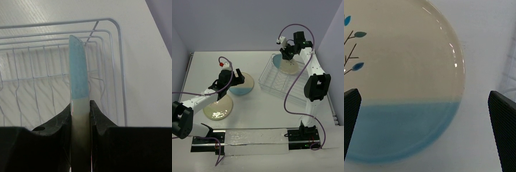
Q1. Depth comparison between the sprig motif at [358, 66] and point [464, 79]: which is farther?
A1. point [464, 79]

Q2. Straight-line distance, the sprig motif at [358, 66] to point [488, 118]? A rough figure will do.
A2. 18 cm

Q3. What's the distance to point [483, 42] from the camera position? A rough figure will do.
A3. 32 cm

Q4. How far is point [488, 118] from where the picture was taken? A rough figure will do.
A4. 31 cm

Q5. Estimate depth: point [497, 20]. A rough figure will do.
A5. 33 cm

Q6. How far from the camera would you say point [378, 167] is? A rough figure will do.
A6. 26 cm

Q7. Point [453, 99]: how much farther than point [506, 119]? A rough figure will do.
A7. 17 cm

Q8. Using depth, how far is point [464, 79] from point [453, 99]? A rough figure will do.
A8. 3 cm

